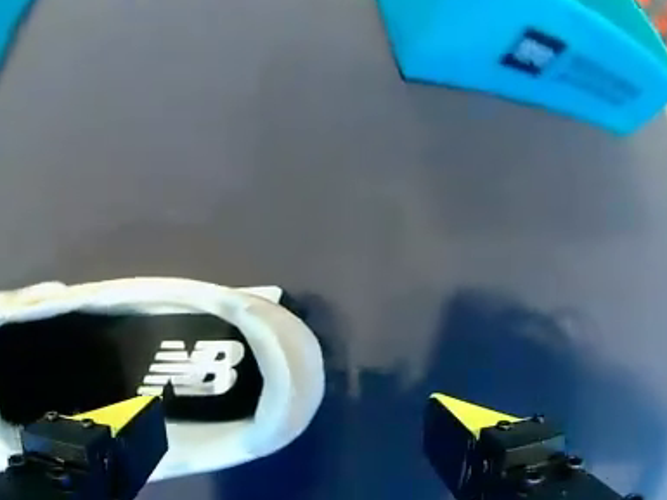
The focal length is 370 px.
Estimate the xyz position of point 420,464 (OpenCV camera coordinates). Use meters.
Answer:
(0.065, 0.152, 0.223)

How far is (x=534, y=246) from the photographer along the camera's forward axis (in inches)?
11.25

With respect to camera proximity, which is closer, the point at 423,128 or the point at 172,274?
the point at 172,274

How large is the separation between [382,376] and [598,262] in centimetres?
26.4

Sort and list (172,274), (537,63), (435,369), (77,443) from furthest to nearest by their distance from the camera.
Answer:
(537,63), (435,369), (172,274), (77,443)

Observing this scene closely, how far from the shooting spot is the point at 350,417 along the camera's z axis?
8.71 inches

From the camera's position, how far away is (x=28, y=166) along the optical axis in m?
0.208

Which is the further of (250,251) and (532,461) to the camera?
(250,251)

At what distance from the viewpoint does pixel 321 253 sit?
242 millimetres

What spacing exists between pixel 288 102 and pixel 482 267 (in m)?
0.196

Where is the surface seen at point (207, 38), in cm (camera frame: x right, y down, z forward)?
(-10.6, -18.8, 26.7)

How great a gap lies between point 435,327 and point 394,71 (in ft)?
0.723

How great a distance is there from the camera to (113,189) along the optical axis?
0.221 m

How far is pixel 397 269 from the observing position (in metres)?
0.252

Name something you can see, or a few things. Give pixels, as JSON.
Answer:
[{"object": "dark insole", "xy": [127, 364]}]

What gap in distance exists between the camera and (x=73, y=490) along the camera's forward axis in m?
0.048

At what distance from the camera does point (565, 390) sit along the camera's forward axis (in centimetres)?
26.3

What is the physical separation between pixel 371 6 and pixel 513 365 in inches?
14.34
